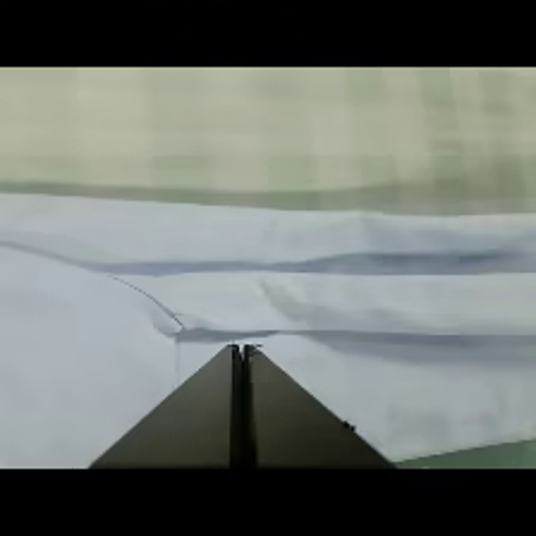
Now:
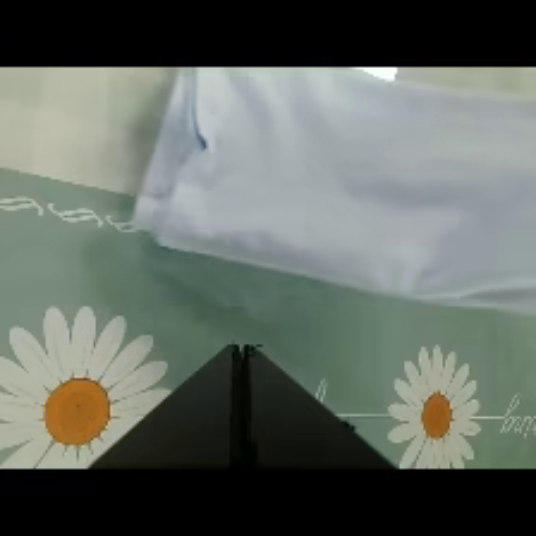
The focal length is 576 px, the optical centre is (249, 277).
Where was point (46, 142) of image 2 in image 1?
out of view
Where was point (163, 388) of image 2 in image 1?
out of view
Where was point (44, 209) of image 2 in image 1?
out of view
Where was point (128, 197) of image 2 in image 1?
out of view
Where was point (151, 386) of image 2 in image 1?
out of view
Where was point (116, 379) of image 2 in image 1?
out of view
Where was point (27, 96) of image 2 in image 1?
out of view
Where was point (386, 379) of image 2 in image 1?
out of view
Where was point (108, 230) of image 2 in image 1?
out of view
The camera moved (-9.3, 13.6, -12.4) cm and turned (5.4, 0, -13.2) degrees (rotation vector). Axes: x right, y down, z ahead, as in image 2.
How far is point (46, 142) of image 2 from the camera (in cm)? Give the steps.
In image 1: out of view, so can't triangulate
Depth by eye ≈ 32.9 cm
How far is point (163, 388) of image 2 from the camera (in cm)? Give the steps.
In image 1: out of view, so can't triangulate
Depth by eye ≈ 35.6 cm
